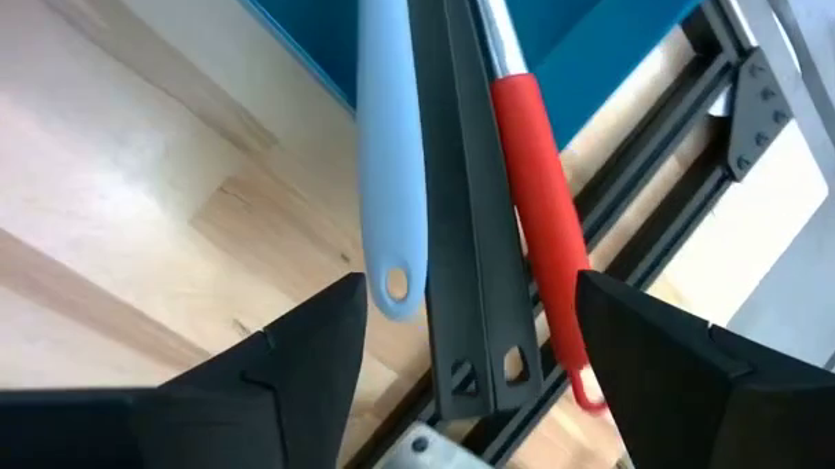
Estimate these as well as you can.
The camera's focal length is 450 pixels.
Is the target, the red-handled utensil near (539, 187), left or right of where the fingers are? Looks like right.
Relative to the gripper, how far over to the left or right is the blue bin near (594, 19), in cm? Roughly 7.5 cm right.
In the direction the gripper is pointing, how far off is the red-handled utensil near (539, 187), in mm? Around 68 mm to go.
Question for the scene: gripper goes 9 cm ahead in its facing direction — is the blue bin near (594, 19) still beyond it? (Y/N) Y
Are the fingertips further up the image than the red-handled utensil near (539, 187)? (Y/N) N.
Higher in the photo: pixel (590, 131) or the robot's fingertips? Pixel (590, 131) is higher in the photo.
